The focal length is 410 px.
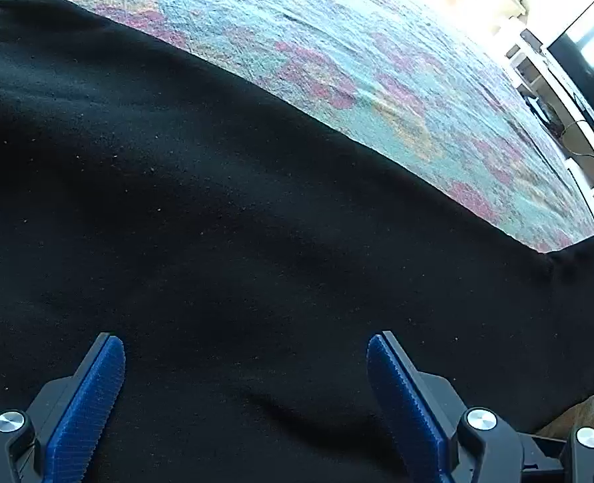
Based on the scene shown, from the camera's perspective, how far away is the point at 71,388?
0.078 meters

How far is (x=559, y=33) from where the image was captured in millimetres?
1587

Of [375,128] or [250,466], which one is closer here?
[250,466]

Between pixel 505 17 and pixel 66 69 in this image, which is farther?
pixel 505 17

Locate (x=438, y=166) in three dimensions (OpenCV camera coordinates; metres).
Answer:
(0.115, -0.059, 0.311)

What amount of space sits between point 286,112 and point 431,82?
0.309 metres

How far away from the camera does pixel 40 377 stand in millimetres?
90

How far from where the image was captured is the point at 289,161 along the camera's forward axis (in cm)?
18.4

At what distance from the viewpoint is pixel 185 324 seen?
12.4 cm

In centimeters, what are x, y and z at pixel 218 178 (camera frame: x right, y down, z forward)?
(-3.0, -2.4, 15.3)

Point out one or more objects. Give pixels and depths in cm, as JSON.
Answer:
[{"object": "pants", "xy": [110, 214], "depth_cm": 12.3}]

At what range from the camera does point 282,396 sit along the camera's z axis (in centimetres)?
13.2

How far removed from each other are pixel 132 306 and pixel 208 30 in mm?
196

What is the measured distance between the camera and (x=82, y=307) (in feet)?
0.349

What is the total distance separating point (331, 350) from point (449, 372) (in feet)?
0.265

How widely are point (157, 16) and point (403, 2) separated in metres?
0.579

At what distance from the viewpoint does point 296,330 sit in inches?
5.80

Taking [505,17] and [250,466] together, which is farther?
[505,17]
